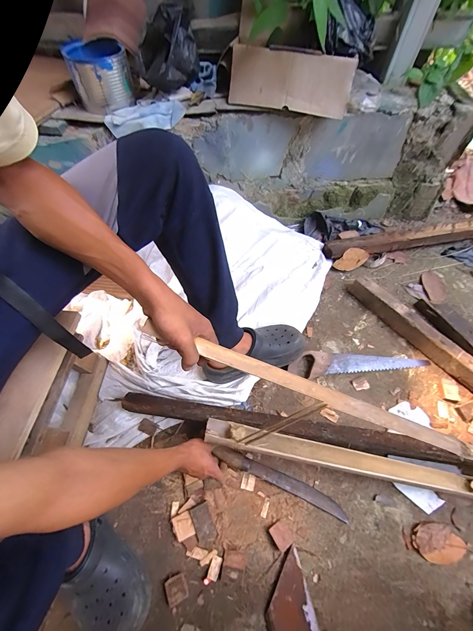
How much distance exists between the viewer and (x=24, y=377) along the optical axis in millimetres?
474

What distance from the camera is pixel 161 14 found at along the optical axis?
2.155ft

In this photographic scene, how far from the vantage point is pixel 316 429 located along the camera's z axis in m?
0.60

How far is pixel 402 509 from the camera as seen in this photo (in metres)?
0.58

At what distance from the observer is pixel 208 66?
772mm

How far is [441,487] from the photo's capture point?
0.54 m

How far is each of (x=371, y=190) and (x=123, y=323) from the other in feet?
3.28

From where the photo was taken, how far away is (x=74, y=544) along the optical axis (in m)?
0.43

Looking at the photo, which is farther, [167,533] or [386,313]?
[386,313]

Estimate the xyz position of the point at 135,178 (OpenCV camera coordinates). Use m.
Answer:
(-0.148, -0.200, 0.389)

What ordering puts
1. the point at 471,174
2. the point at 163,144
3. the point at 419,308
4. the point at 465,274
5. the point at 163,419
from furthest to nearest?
the point at 471,174
the point at 465,274
the point at 419,308
the point at 163,419
the point at 163,144

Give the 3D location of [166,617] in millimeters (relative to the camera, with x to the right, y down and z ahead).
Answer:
(-131, 568, 498)

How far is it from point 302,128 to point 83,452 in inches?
37.90

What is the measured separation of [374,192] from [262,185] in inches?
17.24

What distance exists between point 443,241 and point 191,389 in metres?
1.07

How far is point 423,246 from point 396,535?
92.6cm

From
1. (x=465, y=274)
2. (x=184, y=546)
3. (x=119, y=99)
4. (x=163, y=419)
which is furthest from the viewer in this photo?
(x=465, y=274)

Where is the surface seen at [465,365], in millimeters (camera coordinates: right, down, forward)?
(601, 130, 695)

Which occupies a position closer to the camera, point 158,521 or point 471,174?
point 158,521

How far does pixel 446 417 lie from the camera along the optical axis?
681mm

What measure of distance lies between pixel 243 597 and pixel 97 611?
0.26 meters

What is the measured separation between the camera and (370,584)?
20.45 inches

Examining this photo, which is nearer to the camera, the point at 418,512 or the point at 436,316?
the point at 418,512
